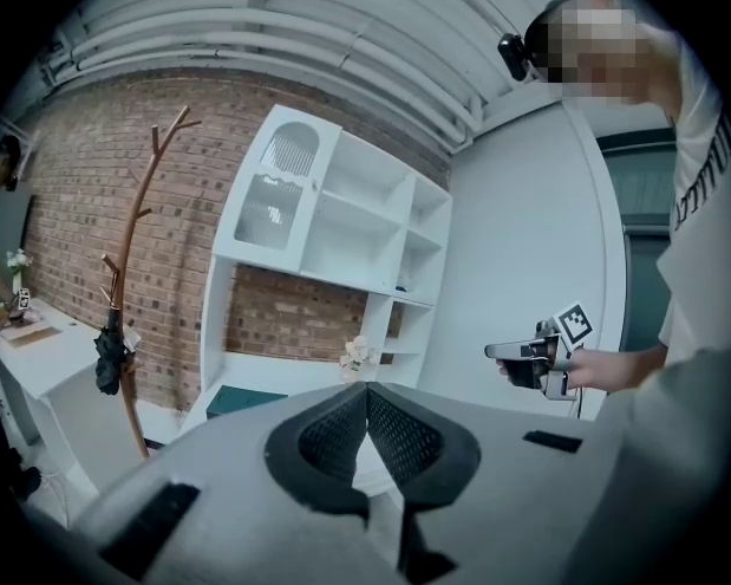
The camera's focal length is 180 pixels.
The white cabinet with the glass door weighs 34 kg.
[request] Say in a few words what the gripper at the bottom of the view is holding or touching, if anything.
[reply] Nothing, it's empty
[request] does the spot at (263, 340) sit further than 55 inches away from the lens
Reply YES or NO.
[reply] NO
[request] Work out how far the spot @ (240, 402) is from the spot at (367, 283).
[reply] Estimated: 30.6 inches.
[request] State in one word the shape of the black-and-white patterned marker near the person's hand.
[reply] Square
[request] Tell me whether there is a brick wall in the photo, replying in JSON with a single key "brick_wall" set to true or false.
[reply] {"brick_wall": true}
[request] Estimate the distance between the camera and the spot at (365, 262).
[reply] It's roughly 38.1 inches from the lens.
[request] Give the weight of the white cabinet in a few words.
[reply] 34 kg
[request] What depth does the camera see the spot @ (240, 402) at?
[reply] That's 17.2 inches.
